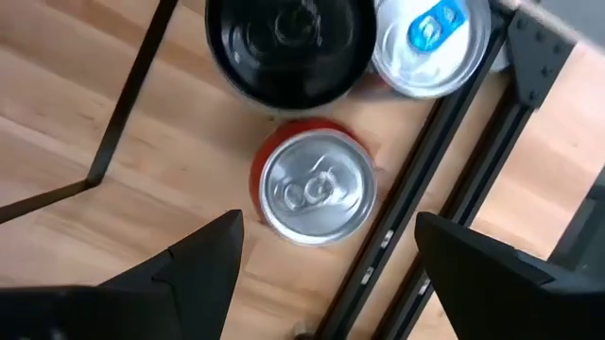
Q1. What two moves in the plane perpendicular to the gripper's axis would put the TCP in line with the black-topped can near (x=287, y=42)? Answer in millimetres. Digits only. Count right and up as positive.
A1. (-17, 59)

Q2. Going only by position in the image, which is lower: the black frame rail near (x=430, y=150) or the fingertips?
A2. the fingertips

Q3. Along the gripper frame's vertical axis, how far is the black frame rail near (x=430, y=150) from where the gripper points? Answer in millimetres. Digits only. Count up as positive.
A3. -22

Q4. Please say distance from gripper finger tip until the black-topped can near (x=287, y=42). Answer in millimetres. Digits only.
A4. 63

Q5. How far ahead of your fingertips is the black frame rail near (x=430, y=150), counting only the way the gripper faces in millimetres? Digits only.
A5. 159

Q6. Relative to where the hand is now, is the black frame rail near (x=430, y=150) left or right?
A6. right

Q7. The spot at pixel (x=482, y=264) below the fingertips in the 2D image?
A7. yes

